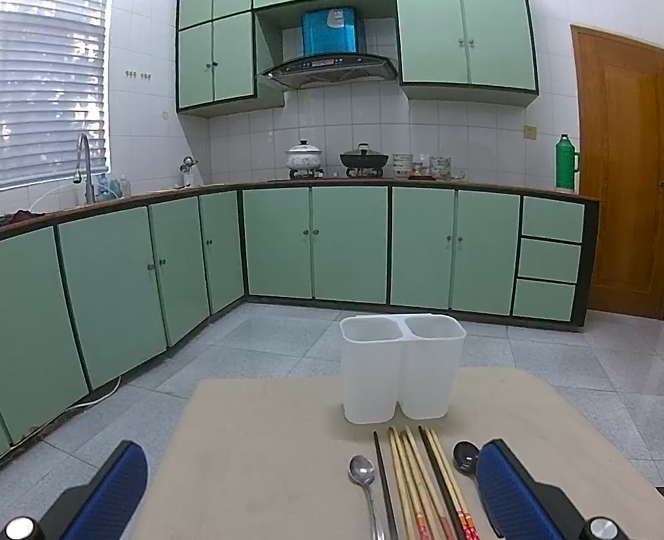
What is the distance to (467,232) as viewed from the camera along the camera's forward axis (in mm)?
2121

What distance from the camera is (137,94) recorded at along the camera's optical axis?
86.50 inches

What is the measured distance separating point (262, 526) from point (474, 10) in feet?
8.283

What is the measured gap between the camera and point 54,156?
1655 millimetres

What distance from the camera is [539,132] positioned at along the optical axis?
2351mm

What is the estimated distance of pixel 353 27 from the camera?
2.270 meters

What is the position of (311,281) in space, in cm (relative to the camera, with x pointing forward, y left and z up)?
(247.6, 12.6, -7.0)

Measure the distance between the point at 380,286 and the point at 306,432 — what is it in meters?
1.916

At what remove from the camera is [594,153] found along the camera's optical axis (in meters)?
2.260

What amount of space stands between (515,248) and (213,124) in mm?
2394

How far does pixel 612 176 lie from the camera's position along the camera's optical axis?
2248mm

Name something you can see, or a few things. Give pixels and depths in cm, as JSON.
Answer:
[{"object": "metal spoon", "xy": [362, 470], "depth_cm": 38.2}, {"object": "black spoon", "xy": [465, 454], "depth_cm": 39.6}, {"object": "white two-compartment holder", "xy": [403, 367], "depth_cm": 46.1}]

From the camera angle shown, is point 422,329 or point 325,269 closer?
point 422,329

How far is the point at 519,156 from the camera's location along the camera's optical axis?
2435 millimetres

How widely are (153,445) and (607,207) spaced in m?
2.958

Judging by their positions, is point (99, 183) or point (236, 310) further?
point (236, 310)

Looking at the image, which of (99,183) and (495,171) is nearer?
(99,183)

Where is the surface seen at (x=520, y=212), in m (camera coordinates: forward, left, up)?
(2.002, -1.012, 0.338)
